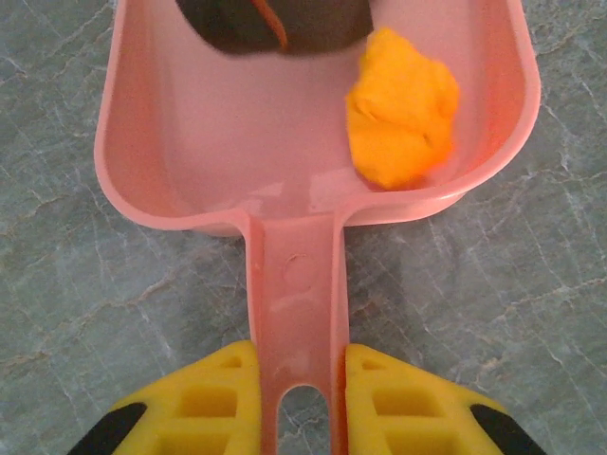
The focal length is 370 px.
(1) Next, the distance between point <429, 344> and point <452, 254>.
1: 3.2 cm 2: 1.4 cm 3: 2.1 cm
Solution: 1: 3.2 cm
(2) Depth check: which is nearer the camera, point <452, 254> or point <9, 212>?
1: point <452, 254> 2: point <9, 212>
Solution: 1: point <452, 254>
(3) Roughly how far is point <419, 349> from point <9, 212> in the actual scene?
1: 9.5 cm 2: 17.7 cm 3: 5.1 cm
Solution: 2: 17.7 cm
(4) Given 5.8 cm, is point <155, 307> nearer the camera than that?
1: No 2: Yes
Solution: 1: No
